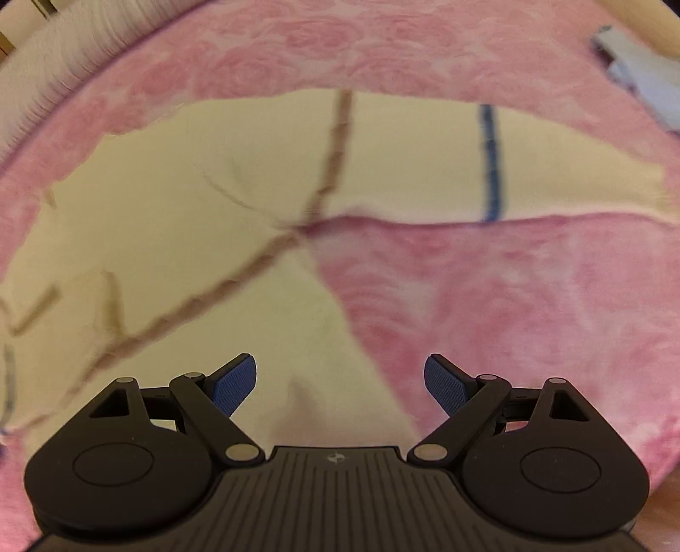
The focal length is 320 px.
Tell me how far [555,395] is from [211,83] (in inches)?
16.49

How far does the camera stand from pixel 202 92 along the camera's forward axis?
298mm

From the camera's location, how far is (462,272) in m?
0.216

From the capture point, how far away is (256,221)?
9.87 inches

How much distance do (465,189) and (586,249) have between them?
0.119 metres

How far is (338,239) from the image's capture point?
0.236 metres

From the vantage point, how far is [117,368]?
22.2 centimetres

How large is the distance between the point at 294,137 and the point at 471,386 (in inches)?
10.12

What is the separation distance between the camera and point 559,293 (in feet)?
0.658

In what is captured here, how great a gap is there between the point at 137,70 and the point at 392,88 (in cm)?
40.6

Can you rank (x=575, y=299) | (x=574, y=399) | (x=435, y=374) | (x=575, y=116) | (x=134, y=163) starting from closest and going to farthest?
(x=574, y=399) → (x=435, y=374) → (x=575, y=299) → (x=575, y=116) → (x=134, y=163)

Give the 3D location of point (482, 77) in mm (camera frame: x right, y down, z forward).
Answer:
(154, -227, 259)

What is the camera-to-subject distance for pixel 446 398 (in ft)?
0.358

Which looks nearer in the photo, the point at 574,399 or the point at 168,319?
the point at 574,399

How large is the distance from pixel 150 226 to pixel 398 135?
24.8cm

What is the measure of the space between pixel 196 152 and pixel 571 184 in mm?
365

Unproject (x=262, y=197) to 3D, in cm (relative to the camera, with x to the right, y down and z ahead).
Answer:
(-6.4, -7.9, 25.7)

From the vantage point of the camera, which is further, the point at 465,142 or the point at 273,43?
the point at 273,43

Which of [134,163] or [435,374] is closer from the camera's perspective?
[435,374]

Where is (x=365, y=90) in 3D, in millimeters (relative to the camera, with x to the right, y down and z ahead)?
(27, -198, 269)

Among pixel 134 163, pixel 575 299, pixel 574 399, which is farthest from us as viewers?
pixel 134 163

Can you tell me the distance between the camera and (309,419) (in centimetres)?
20.6

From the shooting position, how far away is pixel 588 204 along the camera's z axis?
0.698 ft
